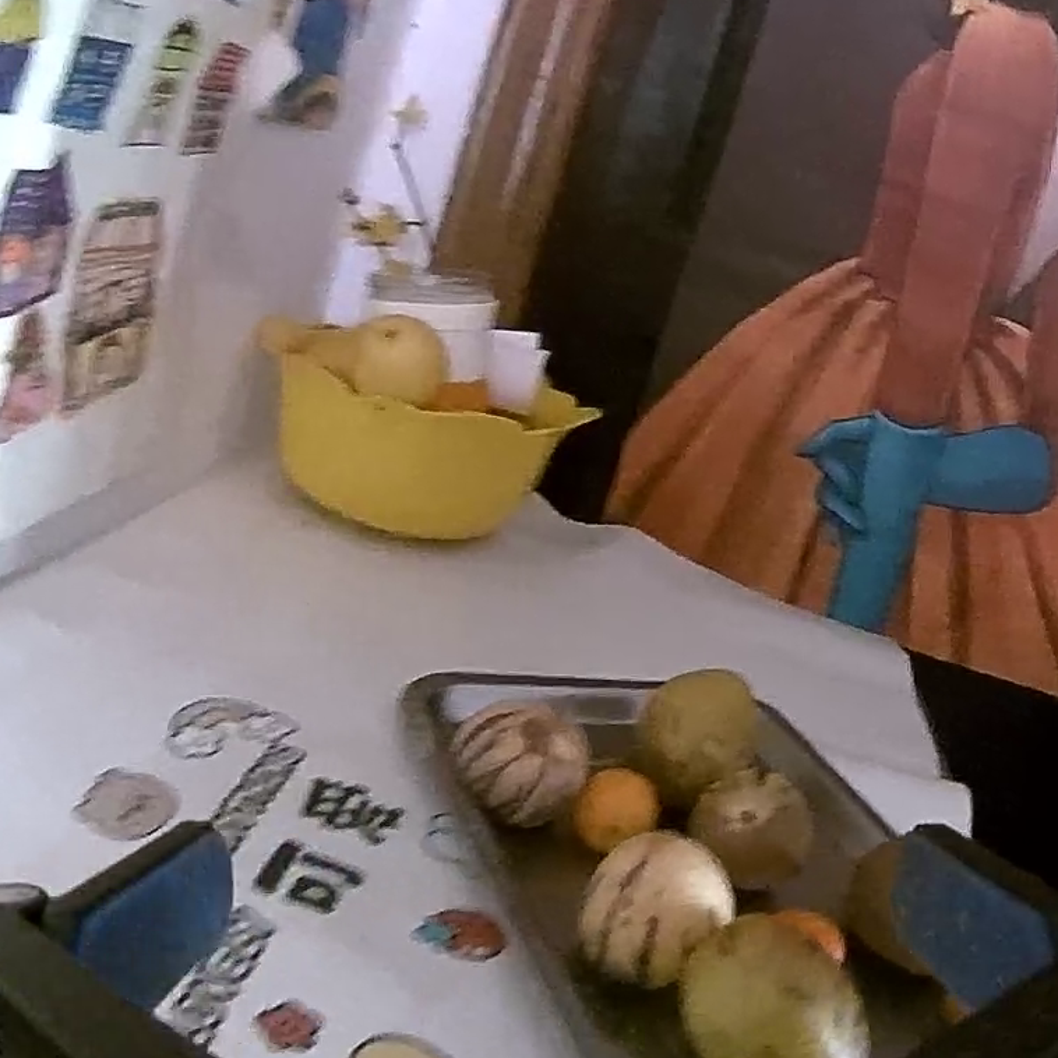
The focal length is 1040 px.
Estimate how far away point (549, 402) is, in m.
0.704
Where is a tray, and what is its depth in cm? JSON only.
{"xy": [634, 1046], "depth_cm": 30.3}
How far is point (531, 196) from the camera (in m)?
0.710
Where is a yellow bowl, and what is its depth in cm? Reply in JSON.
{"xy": [394, 466], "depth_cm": 59.5}
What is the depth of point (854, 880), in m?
0.387
